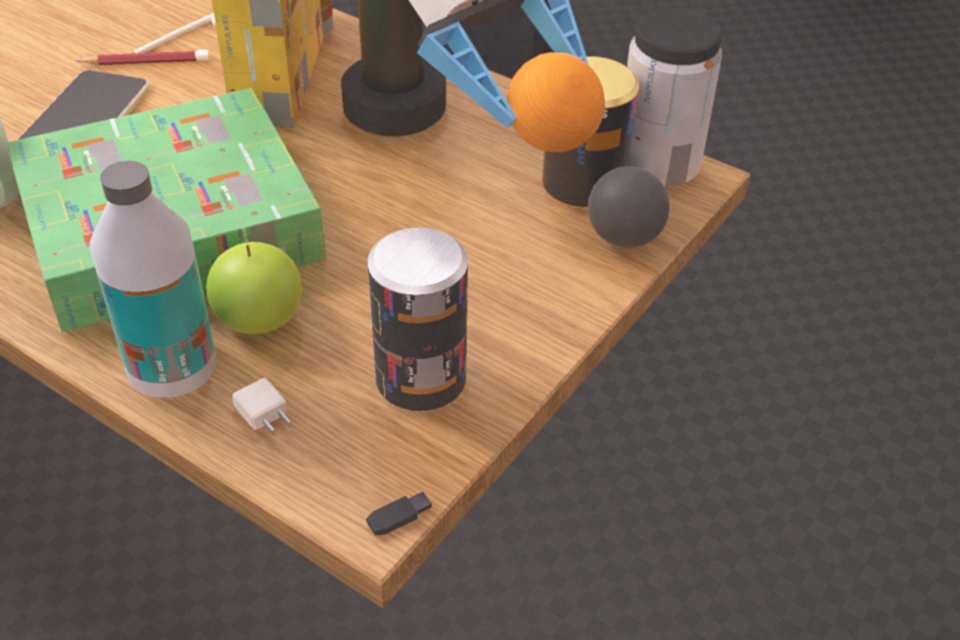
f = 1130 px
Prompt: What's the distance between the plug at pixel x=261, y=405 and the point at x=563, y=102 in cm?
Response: 29.3 centimetres.

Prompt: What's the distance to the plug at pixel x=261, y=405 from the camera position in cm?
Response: 78.5 centimetres.

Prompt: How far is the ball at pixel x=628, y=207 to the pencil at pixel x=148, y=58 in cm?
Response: 53.2 centimetres.

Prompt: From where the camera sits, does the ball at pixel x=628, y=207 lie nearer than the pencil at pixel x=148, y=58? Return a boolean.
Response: True

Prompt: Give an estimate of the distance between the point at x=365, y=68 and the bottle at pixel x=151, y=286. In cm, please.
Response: 37.6 centimetres.

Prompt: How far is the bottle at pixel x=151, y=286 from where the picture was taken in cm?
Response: 73.6 centimetres.

